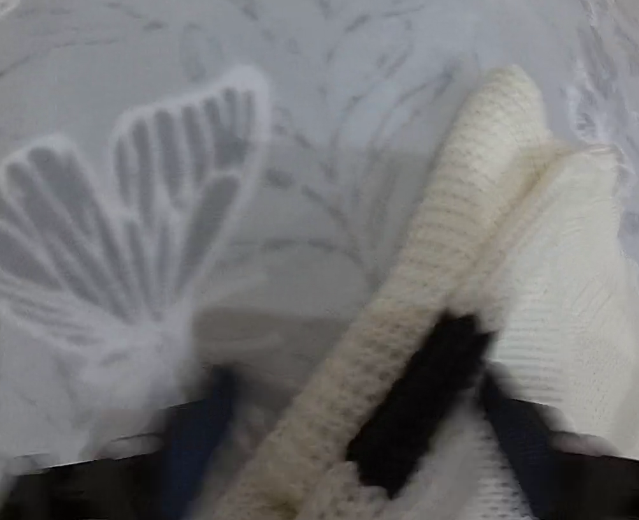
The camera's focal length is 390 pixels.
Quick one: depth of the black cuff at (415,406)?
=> It's roughly 10.9cm from the lens.
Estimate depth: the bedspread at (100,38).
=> 9.8cm or so.
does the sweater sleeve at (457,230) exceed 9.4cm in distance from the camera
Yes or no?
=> Yes
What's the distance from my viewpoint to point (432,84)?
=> Its depth is about 15.1cm.
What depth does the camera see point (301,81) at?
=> It's roughly 12.6cm from the lens.
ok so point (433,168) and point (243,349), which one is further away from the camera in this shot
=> Point (433,168) is more distant.
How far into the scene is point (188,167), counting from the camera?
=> Approximately 10.9cm.
